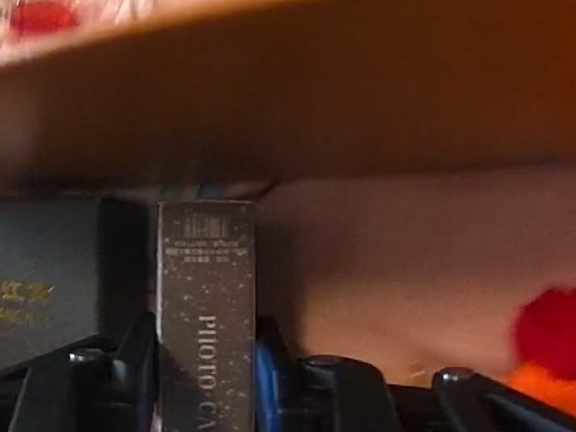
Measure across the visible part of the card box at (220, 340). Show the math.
Actual span ~ 1.9 cm
Endpoints: (158, 340), (254, 340)
Apparent span = 254 - 158 = 96 px
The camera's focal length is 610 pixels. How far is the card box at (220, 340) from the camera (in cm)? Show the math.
Distance = focal length * actual span / apparent span = 610 * 1.9 / 96 = 12.1 cm
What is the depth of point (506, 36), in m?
0.08
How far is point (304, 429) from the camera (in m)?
0.09
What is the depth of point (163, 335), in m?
0.12
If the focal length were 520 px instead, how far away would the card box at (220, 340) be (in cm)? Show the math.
Distance = focal length * actual span / apparent span = 520 * 1.9 / 96 = 10.3 cm
